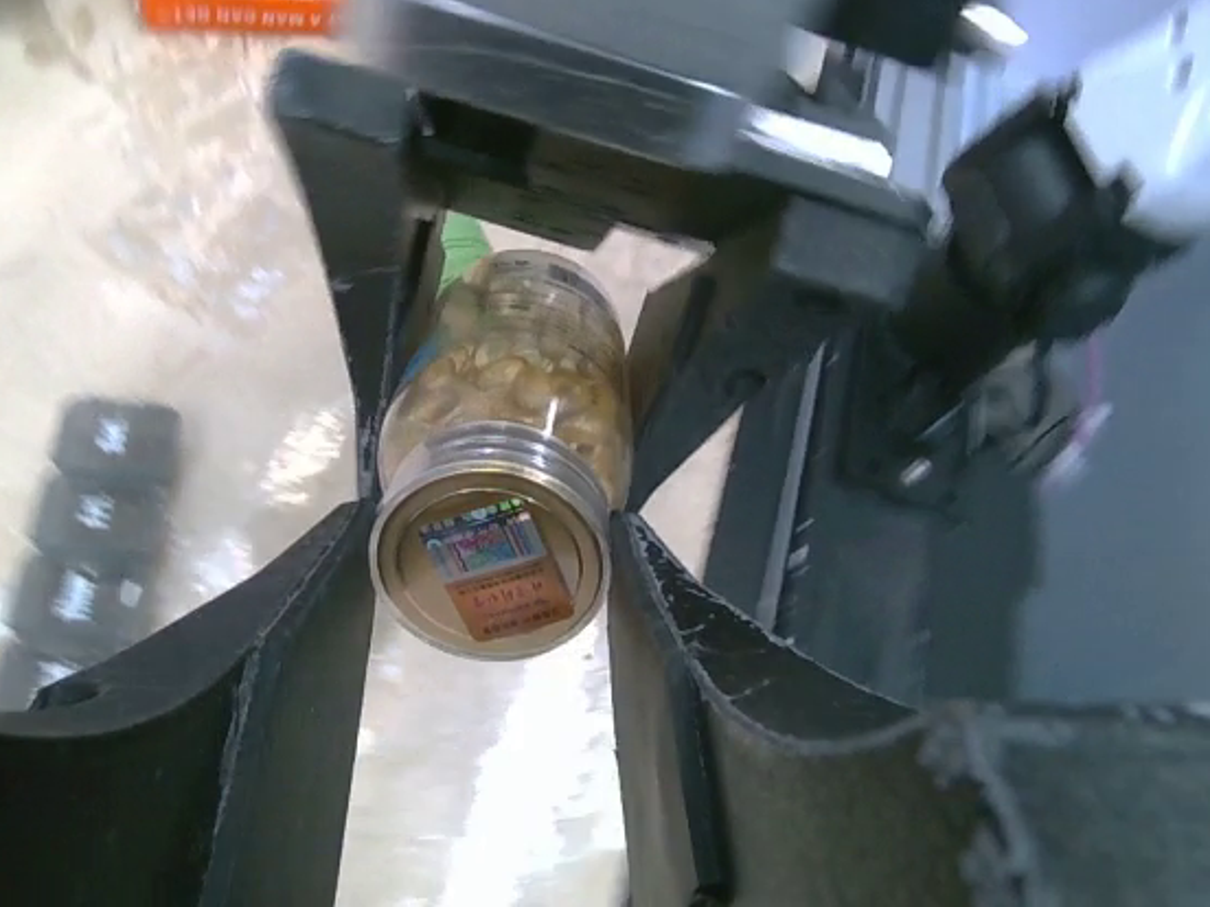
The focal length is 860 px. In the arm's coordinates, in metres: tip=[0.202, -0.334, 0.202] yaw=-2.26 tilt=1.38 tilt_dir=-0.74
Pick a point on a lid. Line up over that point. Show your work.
Lid: at (492, 566)
Spot straight below the gripper: (490, 529)
Error right in the picture ~ 0.000 m
Error up in the picture ~ -0.009 m
Picture right, in the arm's axes = (cos(yaw), sin(yaw)) = (cos(-2.26), sin(-2.26)) = (-0.636, -0.772)
Picture up, in the arm's axes = (-sin(yaw), cos(yaw)) = (0.772, -0.636)
Move = error right * picture right + error up * picture up = 0.000 * (-0.636, -0.772) + (-0.009) * (0.772, -0.636) = (-0.007, 0.006) m
Target = tip + move = (0.202, -0.334) + (-0.007, 0.006) = (0.195, -0.328) m
Distance to move = sqrt((-0.007)**2 + 0.006**2) = 0.009 m
Already lined up (within 0.02 m)? 0.009 < 0.02, so yes
